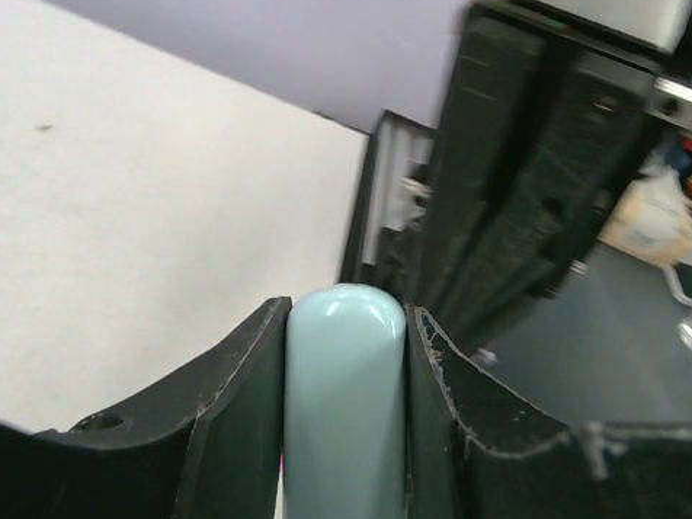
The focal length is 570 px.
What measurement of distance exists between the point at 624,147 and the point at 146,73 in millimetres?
615

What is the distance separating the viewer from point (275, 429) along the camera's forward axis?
0.123m

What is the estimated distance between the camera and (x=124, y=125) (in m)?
0.600

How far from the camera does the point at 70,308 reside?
47.0 centimetres

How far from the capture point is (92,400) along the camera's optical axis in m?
0.437

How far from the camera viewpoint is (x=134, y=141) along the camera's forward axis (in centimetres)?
59.2

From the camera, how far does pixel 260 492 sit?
0.109 metres

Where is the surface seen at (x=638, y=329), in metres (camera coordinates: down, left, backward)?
(0.091, -0.381, -0.726)

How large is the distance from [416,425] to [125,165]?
533mm

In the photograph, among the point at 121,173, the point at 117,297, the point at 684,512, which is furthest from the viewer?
the point at 121,173

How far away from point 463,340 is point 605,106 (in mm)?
86

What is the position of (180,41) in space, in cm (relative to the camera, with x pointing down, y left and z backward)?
(-27.5, 20.8, -72.2)

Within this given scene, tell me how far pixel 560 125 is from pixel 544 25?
0.029 meters

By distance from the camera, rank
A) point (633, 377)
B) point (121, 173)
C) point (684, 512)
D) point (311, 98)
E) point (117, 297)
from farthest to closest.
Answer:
point (311, 98) > point (633, 377) > point (121, 173) > point (117, 297) > point (684, 512)

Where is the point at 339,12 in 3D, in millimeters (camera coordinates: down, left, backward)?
(-291, 7, -668)

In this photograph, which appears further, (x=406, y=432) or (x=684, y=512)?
(x=406, y=432)

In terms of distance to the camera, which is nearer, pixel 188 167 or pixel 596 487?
pixel 596 487

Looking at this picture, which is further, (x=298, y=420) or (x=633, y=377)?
(x=633, y=377)

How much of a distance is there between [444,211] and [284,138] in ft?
1.727

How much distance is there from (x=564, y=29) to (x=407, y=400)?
113 millimetres

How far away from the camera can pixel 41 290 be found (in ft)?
1.543

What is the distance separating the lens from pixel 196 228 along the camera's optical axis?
22.02 inches

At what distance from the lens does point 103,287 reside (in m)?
0.492
